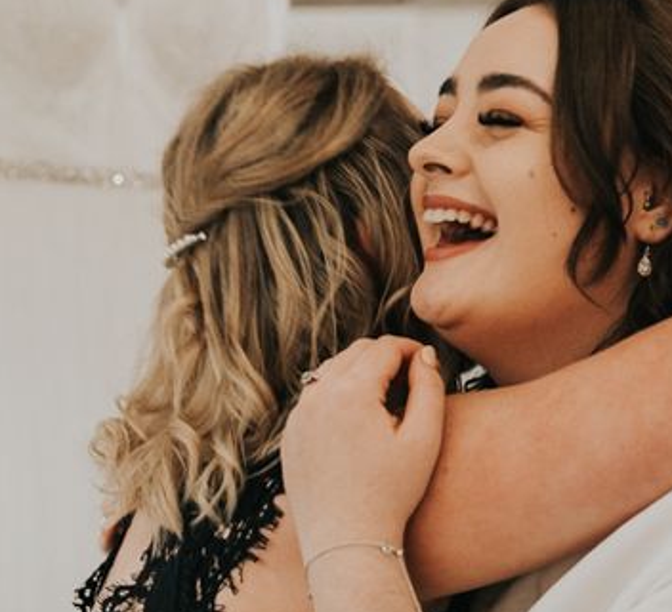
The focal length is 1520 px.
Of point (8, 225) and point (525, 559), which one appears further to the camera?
point (8, 225)

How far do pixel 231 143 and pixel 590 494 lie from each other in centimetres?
52

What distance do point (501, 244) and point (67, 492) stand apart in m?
0.95

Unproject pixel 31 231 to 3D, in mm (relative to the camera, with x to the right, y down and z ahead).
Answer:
(-383, -95, 1961)

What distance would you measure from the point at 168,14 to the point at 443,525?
104cm

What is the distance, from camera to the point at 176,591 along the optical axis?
1208mm

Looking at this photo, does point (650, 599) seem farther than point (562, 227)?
No

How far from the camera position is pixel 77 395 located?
198cm

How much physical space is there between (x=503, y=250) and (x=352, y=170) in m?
0.23

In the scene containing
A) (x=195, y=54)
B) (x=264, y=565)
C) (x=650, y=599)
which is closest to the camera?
(x=650, y=599)

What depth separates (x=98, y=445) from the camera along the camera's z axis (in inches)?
64.8

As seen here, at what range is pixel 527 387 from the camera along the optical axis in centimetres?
110

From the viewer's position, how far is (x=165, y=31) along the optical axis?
1.93 m

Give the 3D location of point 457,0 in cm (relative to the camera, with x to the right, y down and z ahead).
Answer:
(32, -80, 397)

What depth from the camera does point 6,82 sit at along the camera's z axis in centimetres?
192

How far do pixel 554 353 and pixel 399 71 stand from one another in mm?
1478

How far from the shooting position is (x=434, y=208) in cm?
126

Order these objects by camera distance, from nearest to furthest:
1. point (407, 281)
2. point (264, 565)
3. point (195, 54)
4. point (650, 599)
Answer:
point (650, 599) < point (264, 565) < point (407, 281) < point (195, 54)

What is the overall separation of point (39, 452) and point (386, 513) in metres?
1.03

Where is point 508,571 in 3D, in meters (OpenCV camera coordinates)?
(0.12, 0.19, 1.07)

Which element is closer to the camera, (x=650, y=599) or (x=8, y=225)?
(x=650, y=599)

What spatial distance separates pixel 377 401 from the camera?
42.7 inches

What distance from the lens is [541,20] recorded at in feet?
4.06
